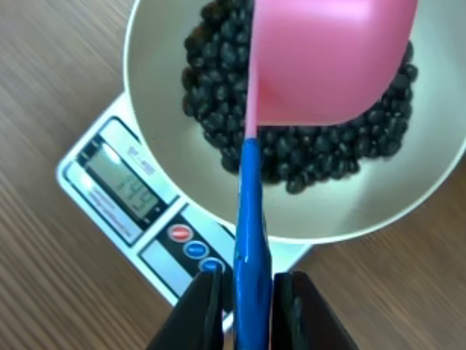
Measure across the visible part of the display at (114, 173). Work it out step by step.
Physical size: about 5.1 cm
Endpoints: (96, 153), (149, 211)
Apparent size = sqrt((149 - 96)^2 + (211 - 153)^2) = 79 px
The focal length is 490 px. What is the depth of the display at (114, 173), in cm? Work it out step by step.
Distance = focal length * physical size / apparent size = 490 * 5.1 / 79 = 31.6 cm
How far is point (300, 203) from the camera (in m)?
0.266
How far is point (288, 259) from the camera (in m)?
0.301
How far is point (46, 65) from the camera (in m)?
0.346
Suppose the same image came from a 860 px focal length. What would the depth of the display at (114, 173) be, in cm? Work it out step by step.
Distance = focal length * physical size / apparent size = 860 * 5.1 / 79 = 55.5 cm
